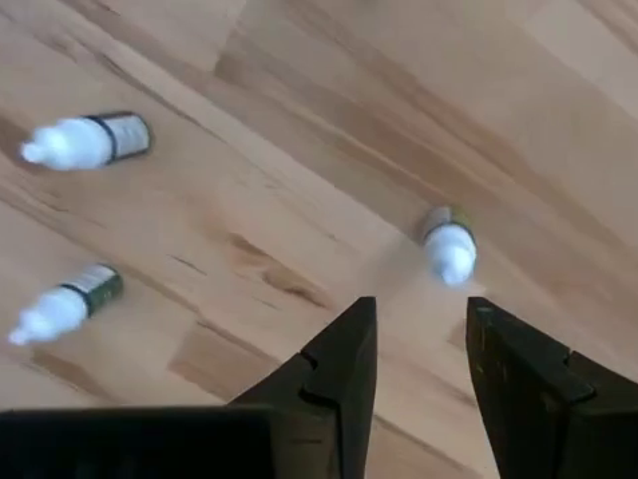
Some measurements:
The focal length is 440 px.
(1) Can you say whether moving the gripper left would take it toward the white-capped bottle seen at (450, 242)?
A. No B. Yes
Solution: A
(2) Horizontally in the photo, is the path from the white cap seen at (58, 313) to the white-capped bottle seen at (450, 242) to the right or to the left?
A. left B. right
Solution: B
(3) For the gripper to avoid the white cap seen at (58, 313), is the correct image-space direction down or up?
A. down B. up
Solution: B
